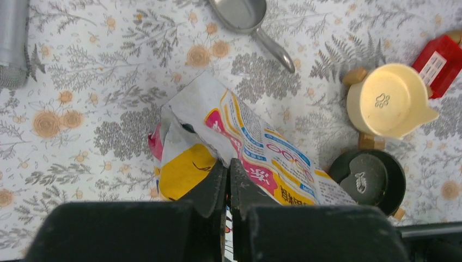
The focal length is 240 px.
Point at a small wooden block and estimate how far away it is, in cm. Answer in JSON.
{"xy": [355, 76], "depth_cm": 39.7}
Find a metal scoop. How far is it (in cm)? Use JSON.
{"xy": [241, 13], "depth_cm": 41.5}
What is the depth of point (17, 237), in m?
0.393
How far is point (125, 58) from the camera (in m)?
0.399
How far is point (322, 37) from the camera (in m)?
0.432
